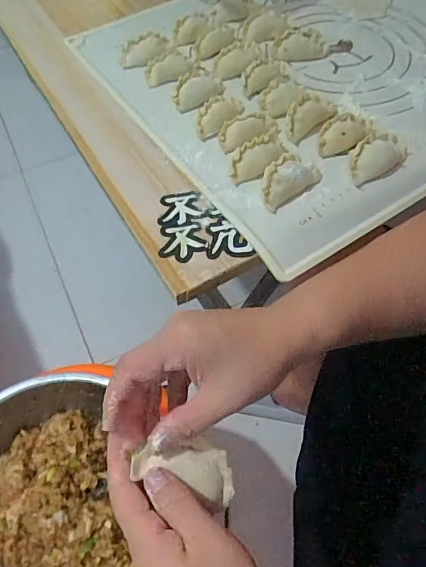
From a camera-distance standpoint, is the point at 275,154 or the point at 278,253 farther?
the point at 275,154

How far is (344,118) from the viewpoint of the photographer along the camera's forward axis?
0.401 metres

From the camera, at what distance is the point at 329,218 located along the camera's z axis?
14.36 inches

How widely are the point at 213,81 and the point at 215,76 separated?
0.010 meters

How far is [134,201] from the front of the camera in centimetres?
37.3

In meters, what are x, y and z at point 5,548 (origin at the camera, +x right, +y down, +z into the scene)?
(-0.189, 0.242, 0.411)

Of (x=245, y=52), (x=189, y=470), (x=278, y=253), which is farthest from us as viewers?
(x=245, y=52)

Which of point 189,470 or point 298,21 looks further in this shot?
point 298,21

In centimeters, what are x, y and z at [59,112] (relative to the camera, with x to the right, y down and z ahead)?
(-15.5, -17.3, 45.4)

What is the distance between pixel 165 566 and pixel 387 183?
32.5cm

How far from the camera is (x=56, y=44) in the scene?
501mm

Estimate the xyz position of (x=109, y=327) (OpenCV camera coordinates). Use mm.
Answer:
(-202, 86, 876)

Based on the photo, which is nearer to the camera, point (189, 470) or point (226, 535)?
point (226, 535)

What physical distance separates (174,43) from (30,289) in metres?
0.674

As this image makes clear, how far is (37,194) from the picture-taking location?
112.3 cm

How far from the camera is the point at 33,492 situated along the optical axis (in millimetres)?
424

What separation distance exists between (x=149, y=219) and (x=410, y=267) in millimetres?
213

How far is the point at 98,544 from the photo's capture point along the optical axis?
1.359ft

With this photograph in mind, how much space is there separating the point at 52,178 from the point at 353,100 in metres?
0.863

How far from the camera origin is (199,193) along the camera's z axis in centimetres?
38.0

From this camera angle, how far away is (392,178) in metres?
0.386

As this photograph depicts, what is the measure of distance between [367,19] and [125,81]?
292 mm

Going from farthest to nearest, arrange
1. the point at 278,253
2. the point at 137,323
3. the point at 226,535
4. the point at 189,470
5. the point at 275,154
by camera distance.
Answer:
the point at 137,323
the point at 275,154
the point at 278,253
the point at 189,470
the point at 226,535
